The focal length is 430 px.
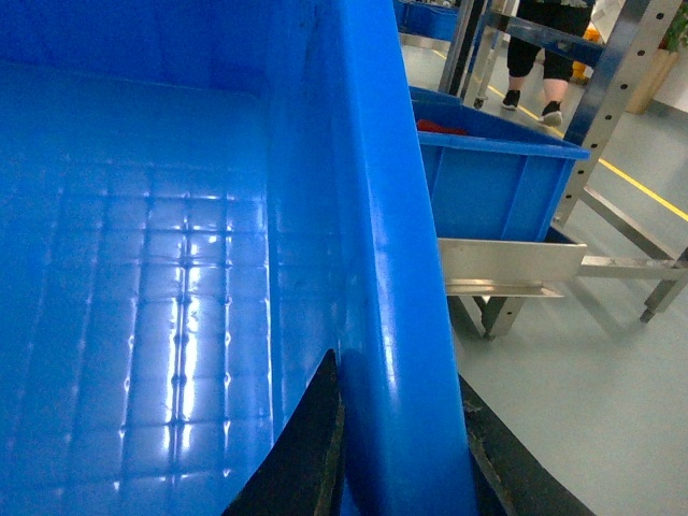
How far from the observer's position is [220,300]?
233 mm

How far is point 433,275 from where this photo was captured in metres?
0.083

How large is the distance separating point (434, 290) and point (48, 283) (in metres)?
0.216

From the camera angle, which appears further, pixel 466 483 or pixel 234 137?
pixel 234 137

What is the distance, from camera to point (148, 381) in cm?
20.9

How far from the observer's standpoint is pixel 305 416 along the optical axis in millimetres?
75

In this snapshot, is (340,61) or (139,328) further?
(139,328)

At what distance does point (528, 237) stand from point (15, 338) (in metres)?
0.763

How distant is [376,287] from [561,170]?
0.739 meters

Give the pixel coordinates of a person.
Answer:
(558, 67)

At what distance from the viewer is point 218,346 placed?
0.222m

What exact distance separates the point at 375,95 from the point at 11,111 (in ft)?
0.845

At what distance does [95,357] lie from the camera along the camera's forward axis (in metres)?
0.208

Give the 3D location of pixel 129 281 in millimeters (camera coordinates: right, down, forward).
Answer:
(-118, 6, 226)

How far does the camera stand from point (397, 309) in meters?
0.079

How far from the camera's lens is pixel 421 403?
0.072 m

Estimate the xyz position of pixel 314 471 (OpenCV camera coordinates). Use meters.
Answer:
(-0.006, 0.031, 0.067)

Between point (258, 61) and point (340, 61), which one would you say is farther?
point (258, 61)
